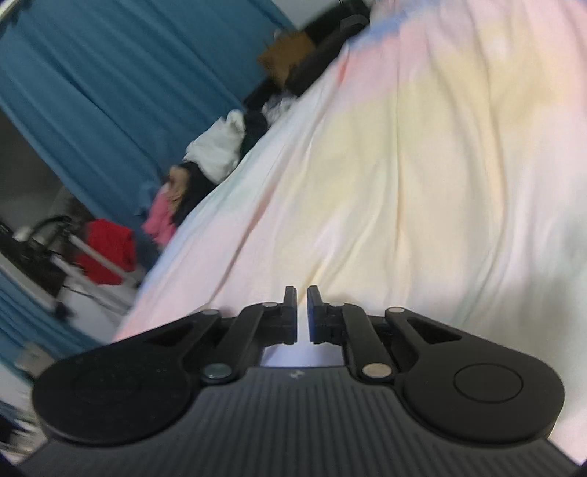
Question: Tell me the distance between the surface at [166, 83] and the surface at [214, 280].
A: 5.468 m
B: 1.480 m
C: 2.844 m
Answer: B

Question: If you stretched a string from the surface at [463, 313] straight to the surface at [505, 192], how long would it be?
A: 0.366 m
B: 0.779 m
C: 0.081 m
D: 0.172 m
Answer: C

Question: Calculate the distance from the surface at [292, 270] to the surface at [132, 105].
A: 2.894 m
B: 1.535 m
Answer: B

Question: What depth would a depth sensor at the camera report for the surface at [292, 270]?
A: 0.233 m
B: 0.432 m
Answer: A

